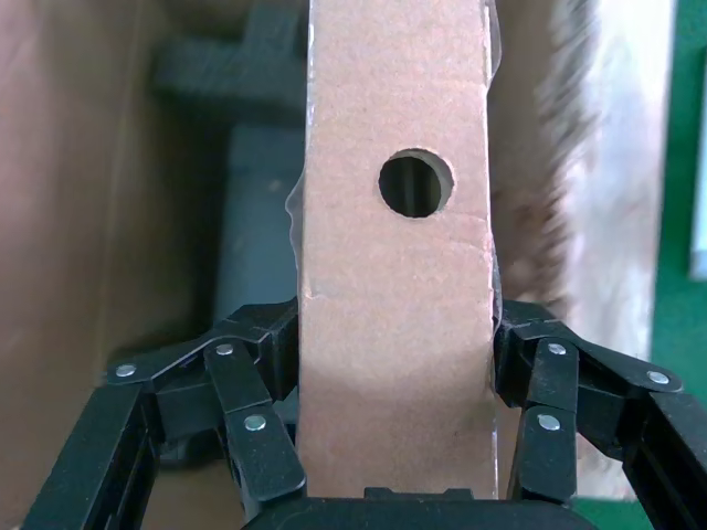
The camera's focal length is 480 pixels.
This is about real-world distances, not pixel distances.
**what is distance between the spot at pixel x=160, y=139 and the spot at pixel x=33, y=179**
5.5 in.

**For this photo, is the spot at pixel x=678, y=128 or the spot at pixel x=199, y=289 closer to the camera?**
The spot at pixel x=199, y=289.

**Which lies at the greater depth: the spot at pixel x=33, y=179 or the spot at pixel x=150, y=320?**
The spot at pixel x=150, y=320.

